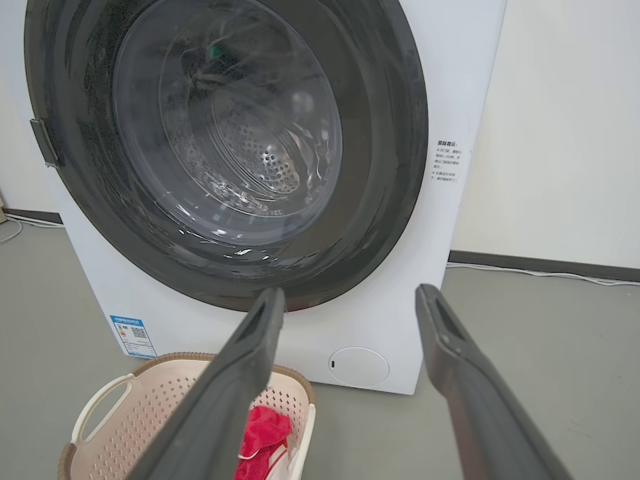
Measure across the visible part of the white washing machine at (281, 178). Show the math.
True size ≈ 55.9 cm
Opposite edges: (42, 153), (461, 197)
Size in the image = sqrt((461 - 42)^2 + (197 - 153)^2) = 421 px
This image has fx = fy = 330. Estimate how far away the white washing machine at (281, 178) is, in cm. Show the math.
Distance = focal length * true size / size in the image = 330 * 55.9 / 421 = 43.8 cm
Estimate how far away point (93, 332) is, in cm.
79.1
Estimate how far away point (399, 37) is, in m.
0.303
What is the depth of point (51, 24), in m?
0.354
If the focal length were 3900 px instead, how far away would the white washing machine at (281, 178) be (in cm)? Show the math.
Distance = focal length * true size / size in the image = 3900 * 55.9 / 421 = 517.8 cm
